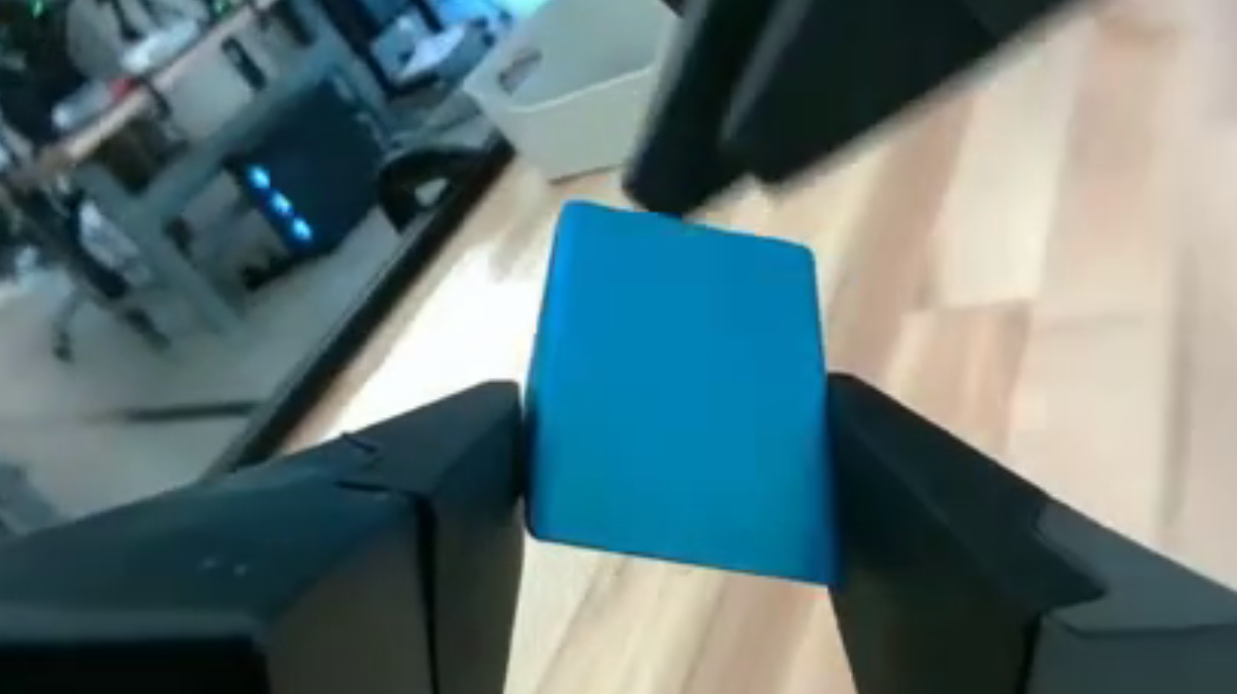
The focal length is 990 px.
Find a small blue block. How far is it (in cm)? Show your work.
Pixel: (677, 343)
Edges: (532, 366), (822, 413)
Size in the image = sqrt((822 - 532)**2 + (413 - 366)**2) = 294 px
Real size ~ 2.9 cm
Distance from the camera = focal length * real size / size in the image = 990 * 2.9 / 294 = 9.8 cm
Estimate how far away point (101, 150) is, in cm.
338.4
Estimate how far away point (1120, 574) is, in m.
0.064
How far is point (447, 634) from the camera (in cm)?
6.8
